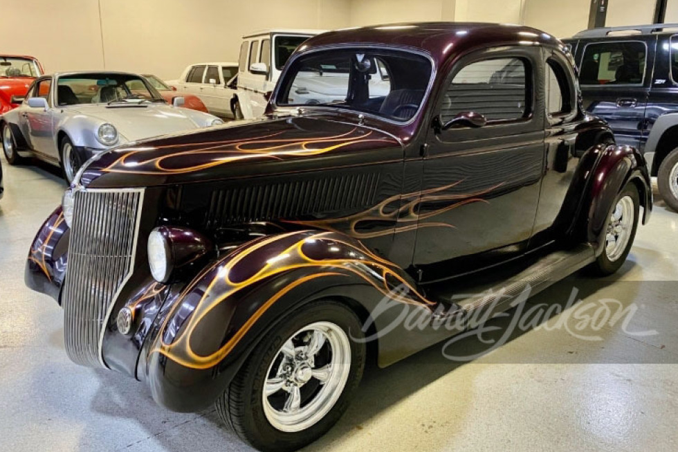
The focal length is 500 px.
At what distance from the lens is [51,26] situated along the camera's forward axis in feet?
38.8

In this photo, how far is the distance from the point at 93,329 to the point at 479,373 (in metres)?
1.84

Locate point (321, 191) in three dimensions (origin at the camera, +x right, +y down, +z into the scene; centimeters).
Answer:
(-8, -15, 224)

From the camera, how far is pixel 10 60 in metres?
9.83

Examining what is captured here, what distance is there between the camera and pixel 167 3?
13.4 meters

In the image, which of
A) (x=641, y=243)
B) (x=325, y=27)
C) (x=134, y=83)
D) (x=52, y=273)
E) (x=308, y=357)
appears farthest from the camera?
(x=325, y=27)

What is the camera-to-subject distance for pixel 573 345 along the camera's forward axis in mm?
2875

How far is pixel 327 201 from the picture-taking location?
226 centimetres

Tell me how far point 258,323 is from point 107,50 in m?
13.2

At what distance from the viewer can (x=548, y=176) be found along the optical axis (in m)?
3.17

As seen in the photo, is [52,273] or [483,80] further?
[483,80]

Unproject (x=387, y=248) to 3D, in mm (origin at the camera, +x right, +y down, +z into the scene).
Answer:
(237, 113, 2472)

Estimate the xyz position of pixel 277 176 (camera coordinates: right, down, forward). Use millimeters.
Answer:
(-261, -207, 2112)

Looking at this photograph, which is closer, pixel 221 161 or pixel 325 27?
pixel 221 161

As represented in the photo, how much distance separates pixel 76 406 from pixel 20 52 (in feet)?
39.8

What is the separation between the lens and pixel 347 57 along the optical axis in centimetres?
294

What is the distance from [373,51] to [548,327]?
1.96 metres

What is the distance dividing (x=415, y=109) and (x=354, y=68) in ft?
2.18

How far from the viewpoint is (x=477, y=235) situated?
2861 millimetres

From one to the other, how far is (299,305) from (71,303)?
1023 millimetres

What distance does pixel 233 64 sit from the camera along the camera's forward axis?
37.5ft

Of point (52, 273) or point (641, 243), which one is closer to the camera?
point (52, 273)

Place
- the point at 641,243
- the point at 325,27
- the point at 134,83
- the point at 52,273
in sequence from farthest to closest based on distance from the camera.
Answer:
the point at 325,27 → the point at 134,83 → the point at 641,243 → the point at 52,273
